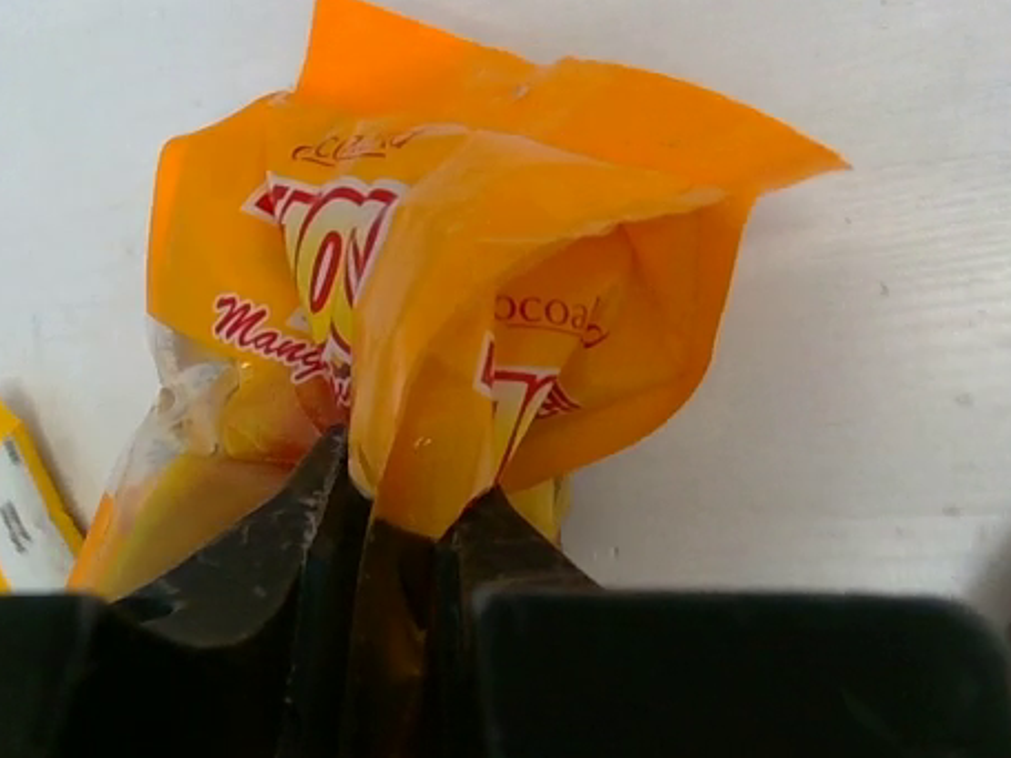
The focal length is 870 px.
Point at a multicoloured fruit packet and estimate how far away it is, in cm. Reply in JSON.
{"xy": [457, 249], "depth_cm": 11.8}
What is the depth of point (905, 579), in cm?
18.2
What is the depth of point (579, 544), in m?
0.208
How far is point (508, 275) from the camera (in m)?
0.119
